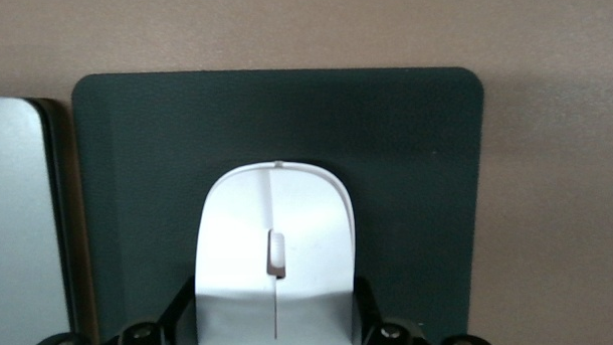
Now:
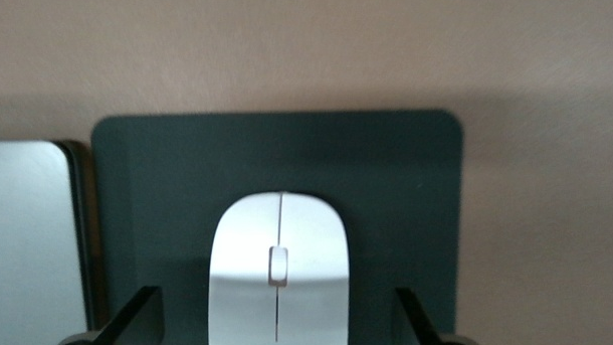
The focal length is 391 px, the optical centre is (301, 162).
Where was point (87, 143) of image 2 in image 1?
[67, 104]
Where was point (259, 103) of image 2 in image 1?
[255, 58]
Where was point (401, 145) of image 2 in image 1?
[414, 108]
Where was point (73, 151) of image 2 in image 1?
[48, 109]
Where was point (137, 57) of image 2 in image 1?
[118, 5]
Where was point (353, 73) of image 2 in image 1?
[361, 26]
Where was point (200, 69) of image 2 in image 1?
[189, 20]
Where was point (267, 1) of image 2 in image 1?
out of view
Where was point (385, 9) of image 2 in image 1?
out of view
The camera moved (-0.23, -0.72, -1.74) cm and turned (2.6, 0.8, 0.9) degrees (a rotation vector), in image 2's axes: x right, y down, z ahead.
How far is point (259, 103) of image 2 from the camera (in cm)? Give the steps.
Same point in image 1: (255, 58)
Lens distortion: small
With the camera's turn undone = (255, 58) rotated by (-2.6, -0.8, -0.9) degrees = (249, 77)
Parallax in y = 77 - 103 = -26 px
Pixels from centre = 77 - 162 = -85 px
Depth = (focal length * move down - pixels from centre * move ahead) / parallax = (391 * (-0.72) - (-85) * (-1.74)) / (-26) = (-281.52 - 147.9) / (-26) = -429.42 / (-26) = 16.5 cm
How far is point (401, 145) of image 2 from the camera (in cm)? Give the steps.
Same point in image 1: (414, 108)
Lens distortion: small
With the camera's turn undone = (414, 108) rotated by (-2.6, -0.8, -0.9) degrees = (407, 124)
Parallax in y = 124 - 145 = -21 px
Pixels from centre = 124 - 162 = -38 px
Depth = (focal length * move down - pixels from centre * move ahead) / parallax = (391 * (-0.72) - (-38) * (-1.74)) / (-21) = (-281.52 - 66.12) / (-21) = -347.64 / (-21) = 16.6 cm
